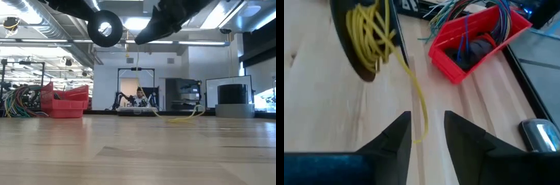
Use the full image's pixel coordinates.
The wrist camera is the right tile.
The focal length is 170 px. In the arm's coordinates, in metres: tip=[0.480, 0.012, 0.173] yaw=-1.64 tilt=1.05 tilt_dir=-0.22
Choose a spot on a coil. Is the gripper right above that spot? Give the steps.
Coil: pixel (370, 35)
Where the gripper would land: (389, 175)
Error right in the picture: about -0.046 m
Error up in the picture: about 0.042 m
Picture right, in the arm's axes = (cos(yaw), sin(yaw)) = (cos(-1.64), sin(-1.64)) = (-0.069, -0.998)
Picture up, in the arm's axes = (-sin(yaw), cos(yaw)) = (0.998, -0.069)
Move = error right * picture right + error up * picture up = -0.046 * (-0.069, -0.998) + 0.042 * (0.998, -0.069) = (0.045, 0.043) m
Goal = tip + move = (0.480, 0.012) + (0.045, 0.043) = (0.525, 0.055) m
Distance to move = sqrt(0.045^2 + 0.043^2) = 0.062 m
Lined up (within 0.02 m)? 0.062 >= 0.02, so no
